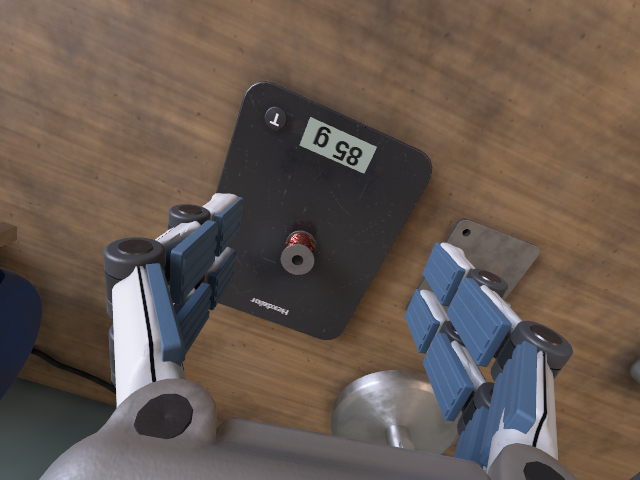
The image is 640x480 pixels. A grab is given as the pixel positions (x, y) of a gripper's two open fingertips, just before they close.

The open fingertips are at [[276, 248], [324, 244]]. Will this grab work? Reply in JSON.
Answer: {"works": true}

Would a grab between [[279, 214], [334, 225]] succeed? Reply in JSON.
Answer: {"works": false, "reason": "slips"}

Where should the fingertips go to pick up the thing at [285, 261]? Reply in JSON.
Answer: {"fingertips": [[273, 241], [327, 253]]}

